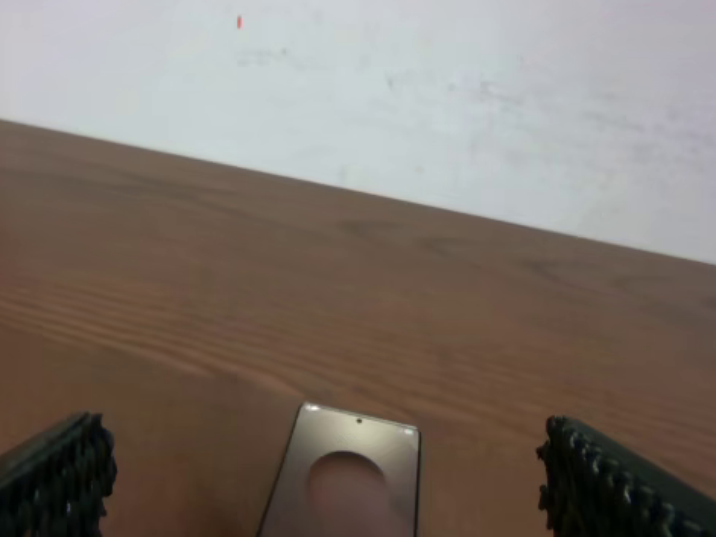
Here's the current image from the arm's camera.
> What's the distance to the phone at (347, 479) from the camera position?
Roughly 275 mm.
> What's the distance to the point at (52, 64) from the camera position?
Roughly 578 mm.
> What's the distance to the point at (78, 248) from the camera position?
Roughly 411 mm.
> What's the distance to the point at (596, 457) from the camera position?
Roughly 80 mm.
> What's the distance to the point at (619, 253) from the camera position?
Roughly 603 mm.
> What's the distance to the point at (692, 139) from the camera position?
Roughly 558 mm.
